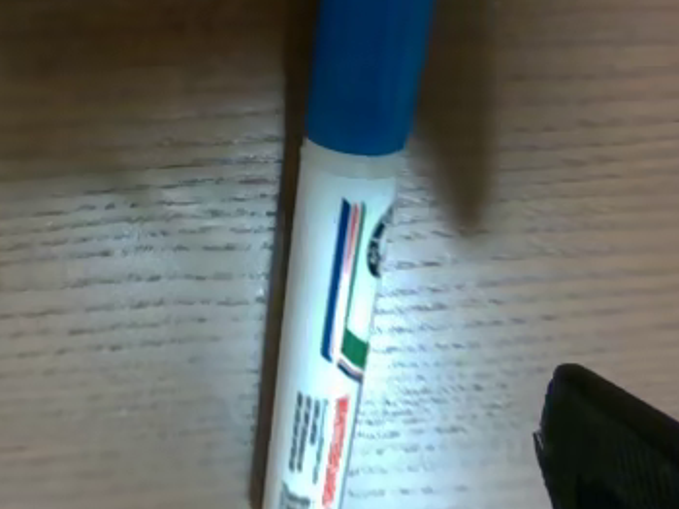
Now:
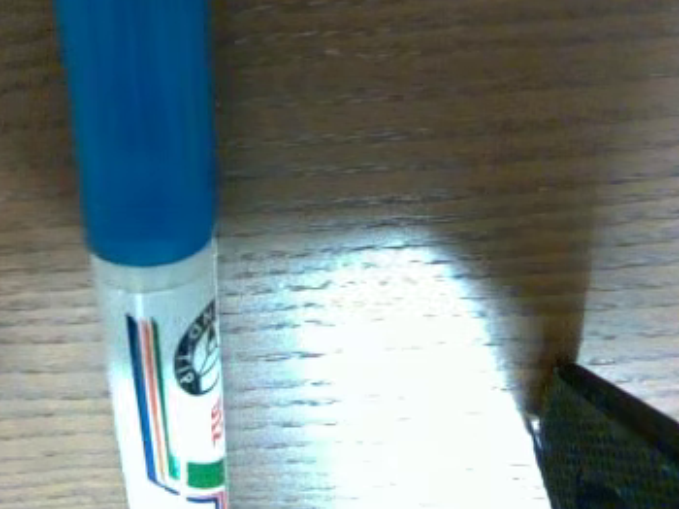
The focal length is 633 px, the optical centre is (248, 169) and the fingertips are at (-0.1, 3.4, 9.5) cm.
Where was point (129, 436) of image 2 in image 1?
[315, 313]
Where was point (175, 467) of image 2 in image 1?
[347, 344]
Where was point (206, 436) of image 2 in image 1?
[369, 316]
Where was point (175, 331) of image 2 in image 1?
[375, 216]
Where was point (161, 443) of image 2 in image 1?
[342, 320]
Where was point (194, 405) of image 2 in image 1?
[370, 285]
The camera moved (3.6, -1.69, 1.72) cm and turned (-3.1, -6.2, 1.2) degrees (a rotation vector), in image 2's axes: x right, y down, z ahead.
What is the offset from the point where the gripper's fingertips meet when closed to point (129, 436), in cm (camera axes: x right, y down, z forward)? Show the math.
In image 1: (315, 313)
Lens distortion: small
Corrected for the turn = (315, 313) rotated by (3.1, 6.2, -1.2) degrees = (387, 277)
Disparity in x = 387 − 129 = 258 px
Pixels from centre = 387 − 248 = 139 px
Depth = (focal length × move right − pixels from centre × move ahead) ÷ disparity = (633 × 3.6 − 139 × 1.72) ÷ 258 = (2278.8 − 239.08) ÷ 258 = 2039.72 ÷ 258 = 7.9 cm
Right of the camera = (x − centre x) × depth ÷ focal length = (129 − 248) × 7.9 ÷ 633 = -1.5 cm
Down from the camera = (y − centre y) × depth ÷ focal length = (436 − 169) × 7.9 ÷ 633 = 3.3 cm
Offset = (right, down, depth) − fingertips = (-1.5, 3.3, 7.9) − (-0.1, 3.4, 9.5) = (-1.4, -0.1, -1.6) cm
Between the fingers? yes
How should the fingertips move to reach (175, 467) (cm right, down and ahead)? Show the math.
In image 1: (347, 344)
Lens distortion: small
Corrected for the turn = (347, 344) rotated by (3.1, 6.2, -1.2) degrees = (420, 308)
Disparity in x = 420 − 175 = 245 px
Pixels from centre = 420 − 248 = 172 px
Depth = (focal length × move right − pixels from centre × move ahead) ÷ disparity = (633 × 3.6 − 172 × 1.72) ÷ 245 = (2278.8 − 295.84) ÷ 245 = 1982.96 ÷ 245 = 8.1 cm
Right of the camera = (x − centre x) × depth ÷ focal length = (175 − 248) × 8.1 ÷ 633 = -0.9 cm
Down from the camera = (y − centre y) × depth ÷ focal length = (467 − 169) × 8.1 ÷ 633 = 3.8 cm
Offset = (right, down, depth) − fingertips = (-0.9, 3.8, 8.1) − (-0.1, 3.4, 9.5) = (-0.8, 0.4, -1.4) cm
Between the fingers? yes
